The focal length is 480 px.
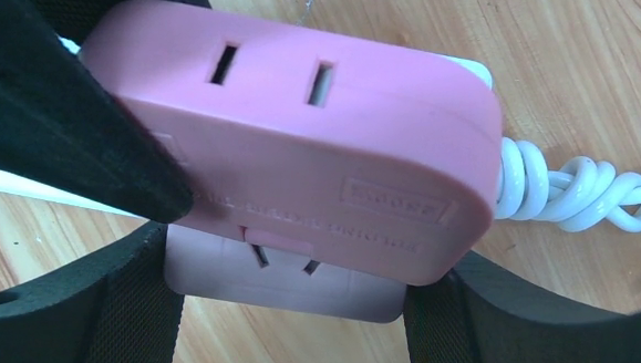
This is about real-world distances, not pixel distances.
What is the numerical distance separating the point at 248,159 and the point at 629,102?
0.197 m

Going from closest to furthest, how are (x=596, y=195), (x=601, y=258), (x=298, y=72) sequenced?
1. (x=298, y=72)
2. (x=596, y=195)
3. (x=601, y=258)

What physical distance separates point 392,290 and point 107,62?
0.081 meters

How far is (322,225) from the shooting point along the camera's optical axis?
0.256 ft

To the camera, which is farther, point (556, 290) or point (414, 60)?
point (556, 290)

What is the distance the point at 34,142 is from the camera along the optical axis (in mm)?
59

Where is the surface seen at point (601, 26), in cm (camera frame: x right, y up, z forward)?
(11.8, 6.5, 19.6)

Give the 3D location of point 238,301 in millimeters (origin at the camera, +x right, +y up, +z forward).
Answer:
(-20, -28, 115)

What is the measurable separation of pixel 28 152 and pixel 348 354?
0.172 metres

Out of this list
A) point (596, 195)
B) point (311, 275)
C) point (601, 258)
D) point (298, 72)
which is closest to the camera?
point (298, 72)

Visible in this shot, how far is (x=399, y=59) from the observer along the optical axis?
0.202 ft

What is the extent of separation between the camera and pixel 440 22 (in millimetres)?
195

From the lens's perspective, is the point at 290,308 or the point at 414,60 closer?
the point at 414,60

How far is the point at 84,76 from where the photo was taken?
5.2cm

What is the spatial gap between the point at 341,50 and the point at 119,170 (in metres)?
0.034

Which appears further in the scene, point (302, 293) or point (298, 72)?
point (302, 293)

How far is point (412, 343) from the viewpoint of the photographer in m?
0.122

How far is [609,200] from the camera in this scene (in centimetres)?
18.0

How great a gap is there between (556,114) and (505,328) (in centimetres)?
16.2

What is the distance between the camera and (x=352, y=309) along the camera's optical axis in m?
0.114

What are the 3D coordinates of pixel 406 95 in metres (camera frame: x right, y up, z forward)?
(0.011, 0.011, 0.060)

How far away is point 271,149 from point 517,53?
6.68 inches

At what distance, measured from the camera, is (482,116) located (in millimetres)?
61
